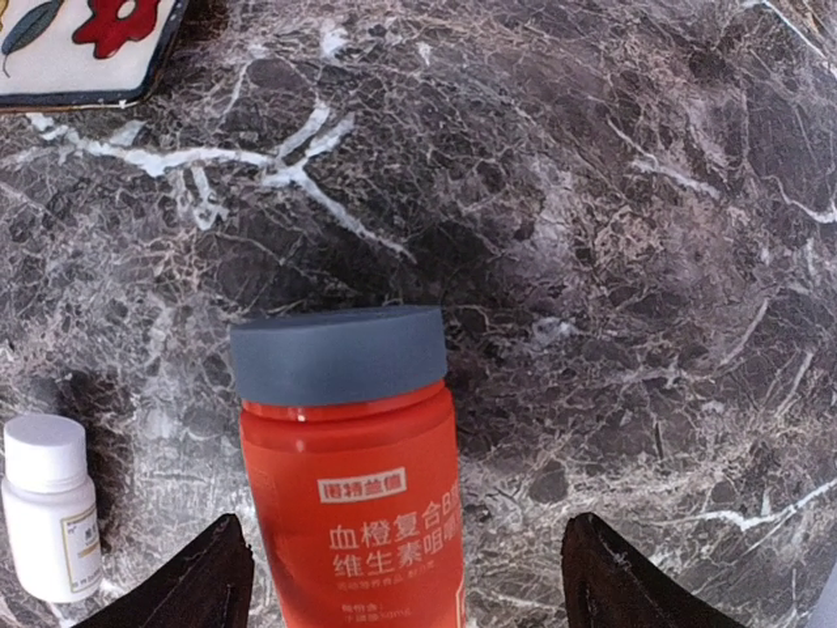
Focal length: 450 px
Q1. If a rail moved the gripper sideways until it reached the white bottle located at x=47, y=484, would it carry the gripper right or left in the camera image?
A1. left

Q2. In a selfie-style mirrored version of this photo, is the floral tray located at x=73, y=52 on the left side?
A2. no

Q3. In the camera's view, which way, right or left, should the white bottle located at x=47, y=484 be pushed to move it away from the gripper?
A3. left

